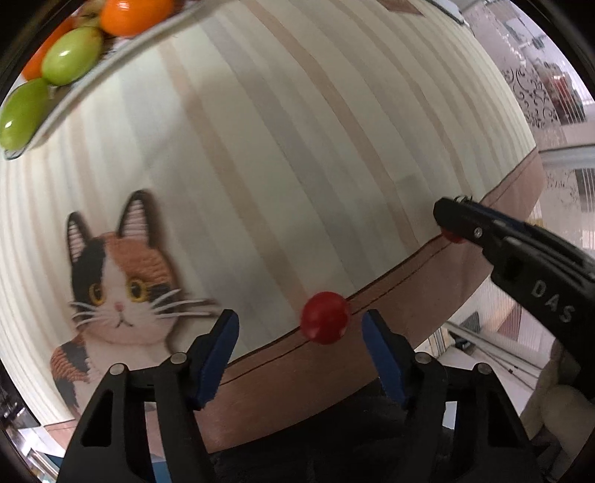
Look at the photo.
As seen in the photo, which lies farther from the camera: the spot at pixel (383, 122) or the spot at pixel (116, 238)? The spot at pixel (383, 122).
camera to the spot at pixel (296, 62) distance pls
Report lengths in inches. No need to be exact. 5 inches.
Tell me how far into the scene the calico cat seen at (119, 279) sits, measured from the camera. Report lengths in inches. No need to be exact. 5 inches.
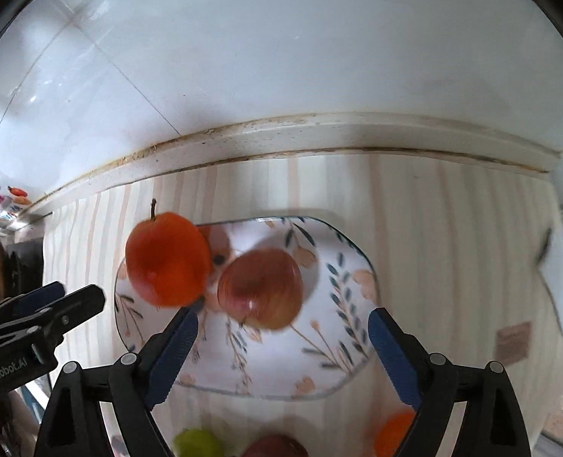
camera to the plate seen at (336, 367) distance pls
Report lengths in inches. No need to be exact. 7 inches.
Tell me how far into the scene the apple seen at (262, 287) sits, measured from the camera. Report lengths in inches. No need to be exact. 6 inches.
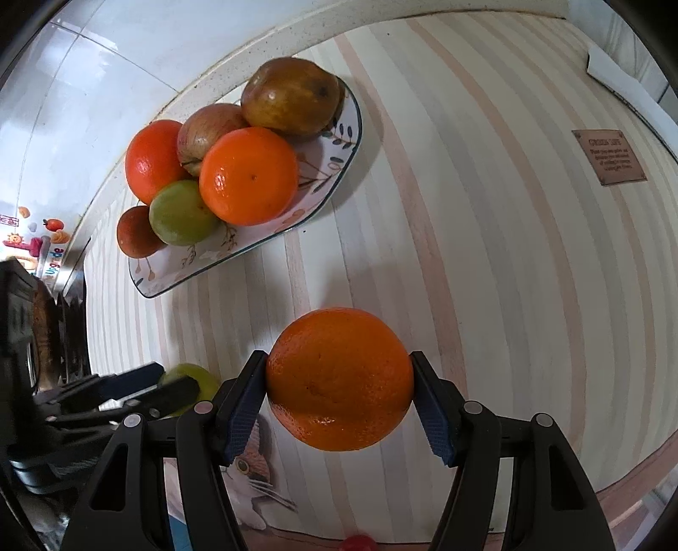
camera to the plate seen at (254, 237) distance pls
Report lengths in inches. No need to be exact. 6 inches.
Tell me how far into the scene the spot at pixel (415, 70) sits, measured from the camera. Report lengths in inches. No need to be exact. 6 inches.
